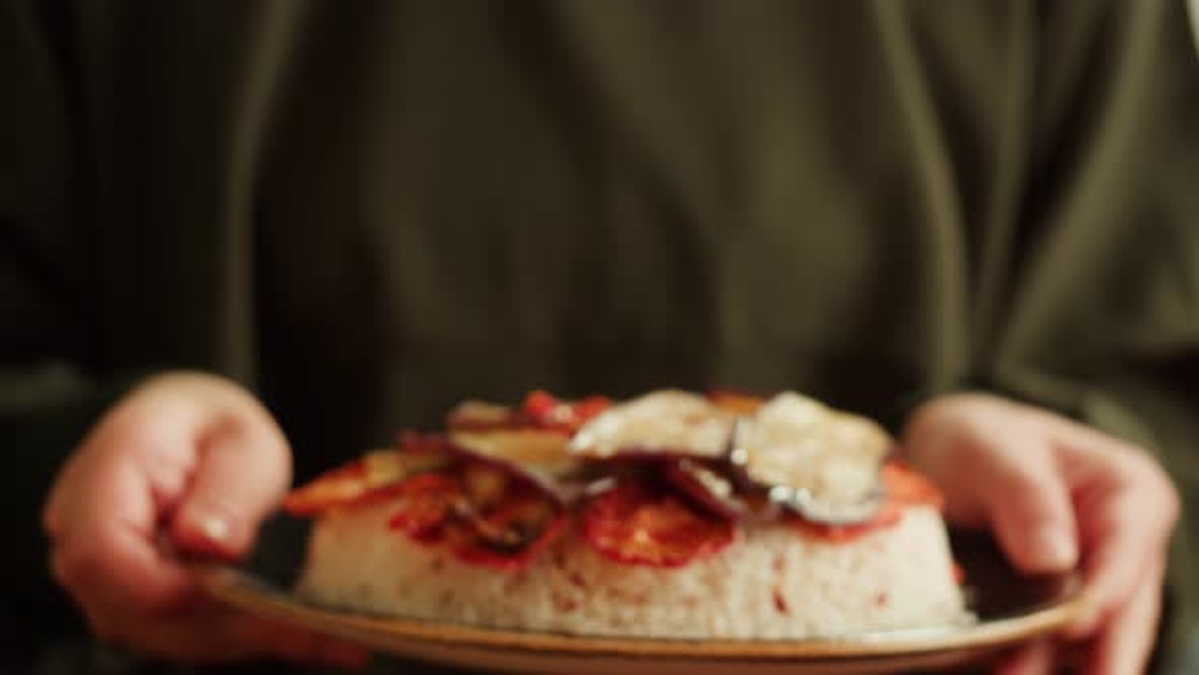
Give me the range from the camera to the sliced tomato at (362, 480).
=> around 63.0 centimetres
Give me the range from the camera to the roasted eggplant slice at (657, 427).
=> around 59.9 centimetres
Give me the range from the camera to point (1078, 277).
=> around 89.3 centimetres
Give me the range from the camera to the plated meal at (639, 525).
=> around 57.9 centimetres
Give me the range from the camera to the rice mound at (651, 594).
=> around 57.5 centimetres
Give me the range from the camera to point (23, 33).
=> around 87.1 centimetres
